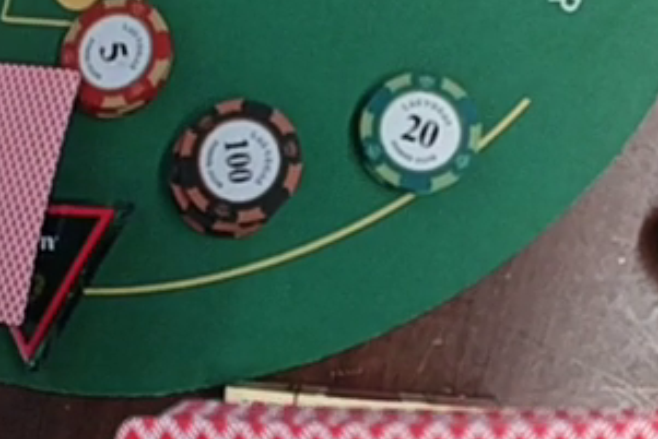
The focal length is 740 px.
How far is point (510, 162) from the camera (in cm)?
24.8
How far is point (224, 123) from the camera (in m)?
0.229
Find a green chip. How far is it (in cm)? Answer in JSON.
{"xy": [420, 121], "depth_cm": 24.0}
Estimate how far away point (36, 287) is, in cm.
22.7
